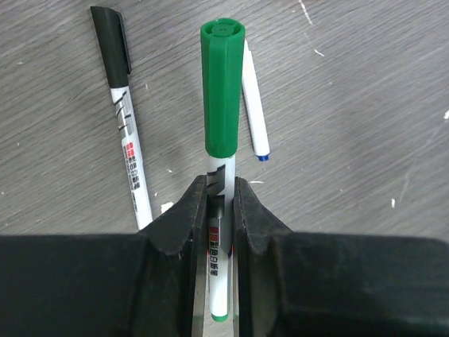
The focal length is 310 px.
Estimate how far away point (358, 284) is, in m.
0.03
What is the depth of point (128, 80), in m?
0.18
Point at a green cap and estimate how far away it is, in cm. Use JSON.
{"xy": [223, 35], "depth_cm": 8.2}
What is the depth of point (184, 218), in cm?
9.3
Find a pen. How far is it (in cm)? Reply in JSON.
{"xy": [108, 22], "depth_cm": 15.8}
